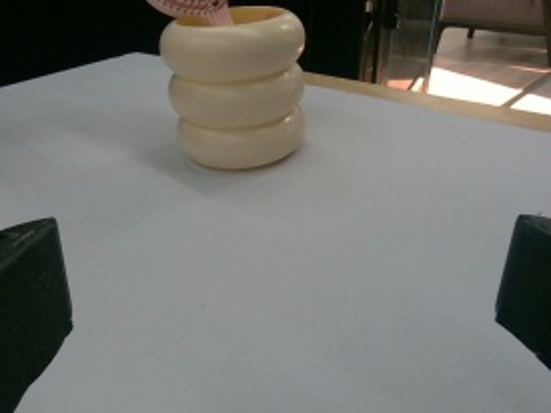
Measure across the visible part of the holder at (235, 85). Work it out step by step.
Actual size ~ 9.7 cm
Opposite edges: (169, 88), (303, 88)
Size in the image = 303 - 169 = 134 px
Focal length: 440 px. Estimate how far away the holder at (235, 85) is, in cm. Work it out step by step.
Distance = focal length * actual size / size in the image = 440 * 9.7 / 134 = 31.9 cm
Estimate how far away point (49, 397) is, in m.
0.177
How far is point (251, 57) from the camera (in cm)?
27.8
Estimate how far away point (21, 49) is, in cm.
84.0
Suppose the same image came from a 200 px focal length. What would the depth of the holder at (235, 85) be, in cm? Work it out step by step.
Distance = focal length * actual size / size in the image = 200 * 9.7 / 134 = 14.5 cm
